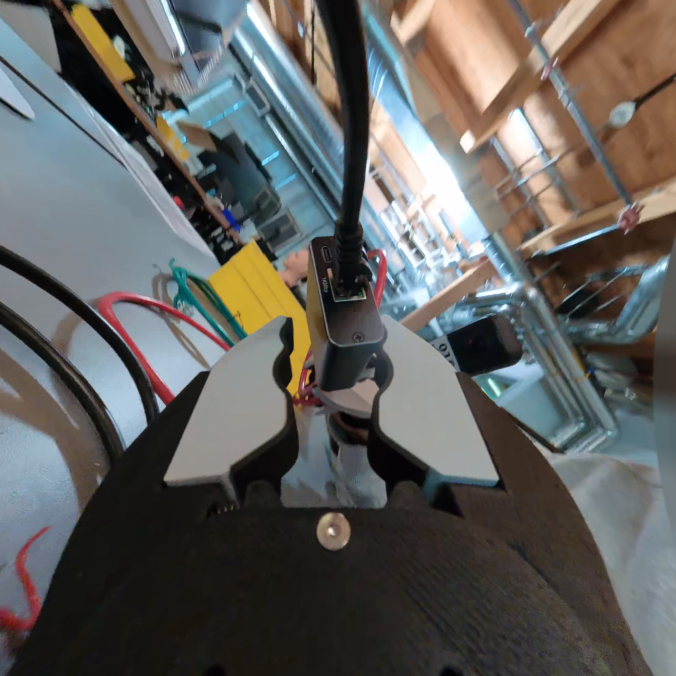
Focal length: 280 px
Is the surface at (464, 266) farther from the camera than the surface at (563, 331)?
Yes.

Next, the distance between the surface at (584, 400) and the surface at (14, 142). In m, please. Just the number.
3.56

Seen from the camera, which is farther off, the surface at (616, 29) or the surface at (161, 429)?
surface at (616, 29)

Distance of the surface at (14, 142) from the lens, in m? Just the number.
0.21

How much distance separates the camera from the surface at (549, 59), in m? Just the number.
1.65

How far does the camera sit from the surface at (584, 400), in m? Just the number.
2.62

